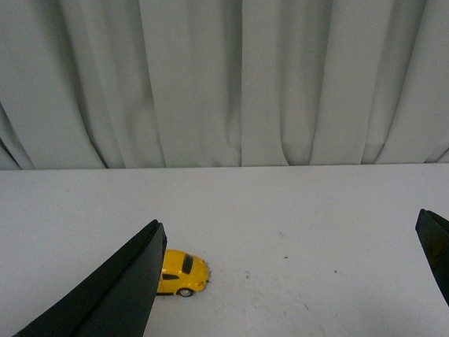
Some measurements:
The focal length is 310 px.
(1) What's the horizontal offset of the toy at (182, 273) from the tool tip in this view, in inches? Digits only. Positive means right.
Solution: -3.2
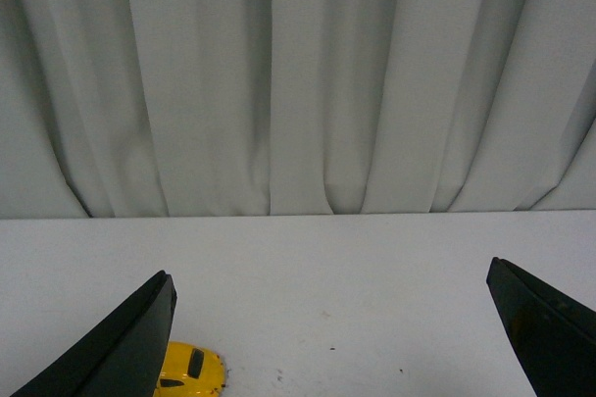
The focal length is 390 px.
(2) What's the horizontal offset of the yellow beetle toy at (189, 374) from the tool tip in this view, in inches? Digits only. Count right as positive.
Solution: -3.4
